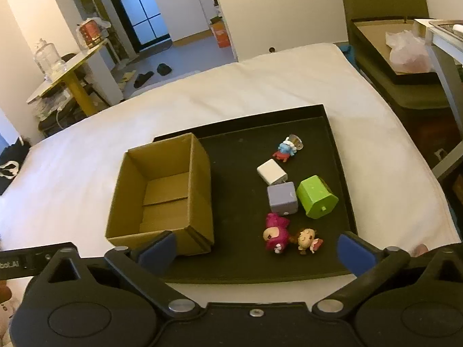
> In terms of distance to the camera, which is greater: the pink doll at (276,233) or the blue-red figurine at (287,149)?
the blue-red figurine
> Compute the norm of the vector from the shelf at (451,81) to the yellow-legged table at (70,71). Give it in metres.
I'd say 1.310 m.
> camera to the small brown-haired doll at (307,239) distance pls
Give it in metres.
It's roughly 0.350 m from the lens.
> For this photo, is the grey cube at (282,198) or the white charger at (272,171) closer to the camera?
The nearer one is the grey cube.
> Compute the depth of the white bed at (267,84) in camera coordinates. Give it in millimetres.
Roughly 698 mm from the viewpoint.
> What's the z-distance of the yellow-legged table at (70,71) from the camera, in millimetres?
806 mm, roughly.
